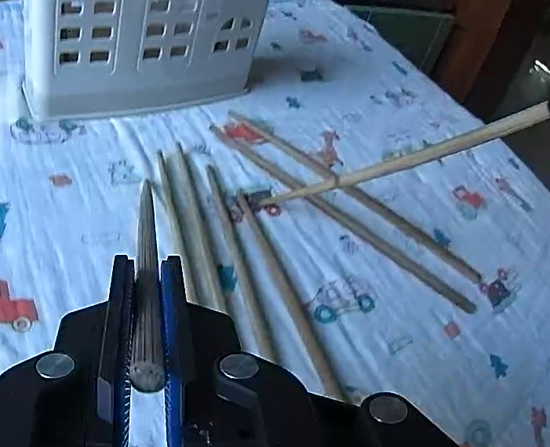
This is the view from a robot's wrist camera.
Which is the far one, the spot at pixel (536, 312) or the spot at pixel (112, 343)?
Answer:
My answer is the spot at pixel (536, 312).
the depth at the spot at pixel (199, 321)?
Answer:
9.3 cm from the camera.
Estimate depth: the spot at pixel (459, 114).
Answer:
Depth: 53.1 cm.
